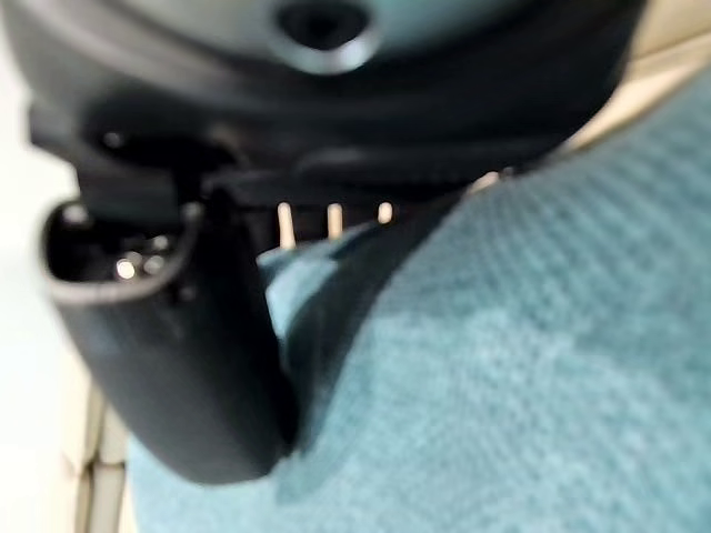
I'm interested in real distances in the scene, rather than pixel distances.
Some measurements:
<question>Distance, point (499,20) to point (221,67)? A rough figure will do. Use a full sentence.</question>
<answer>distance from point (499,20) to point (221,67) is roughly 4 cm</answer>
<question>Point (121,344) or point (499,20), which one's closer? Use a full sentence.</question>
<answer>Of point (121,344) and point (499,20), the one nearer the lens is point (499,20).</answer>
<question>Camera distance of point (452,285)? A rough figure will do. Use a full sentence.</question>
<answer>The range from the camera to point (452,285) is 7 cm.</answer>
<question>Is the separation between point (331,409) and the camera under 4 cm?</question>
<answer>nope</answer>
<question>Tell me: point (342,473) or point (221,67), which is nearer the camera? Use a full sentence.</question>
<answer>Of point (221,67) and point (342,473), the one nearer the lens is point (221,67).</answer>
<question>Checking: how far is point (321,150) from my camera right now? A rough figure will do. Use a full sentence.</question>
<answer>Point (321,150) has a depth from the camera of 6 cm.</answer>
